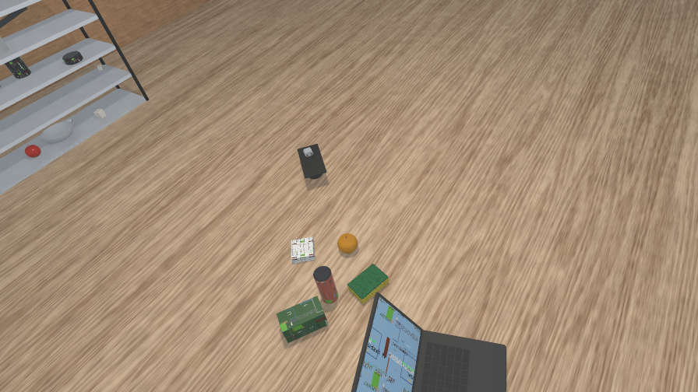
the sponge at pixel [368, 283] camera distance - 1.24 m
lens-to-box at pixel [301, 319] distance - 1.15 m
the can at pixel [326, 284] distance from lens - 1.17 m
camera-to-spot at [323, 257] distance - 1.37 m
